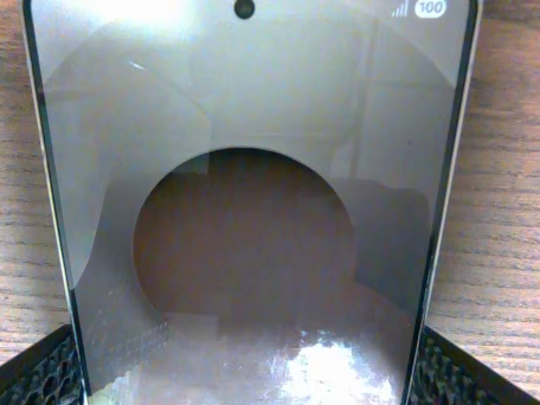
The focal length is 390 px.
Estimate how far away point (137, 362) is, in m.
0.094
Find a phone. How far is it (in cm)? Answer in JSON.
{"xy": [250, 119], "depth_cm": 7.3}
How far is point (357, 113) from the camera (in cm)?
7.3
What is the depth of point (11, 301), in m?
0.092
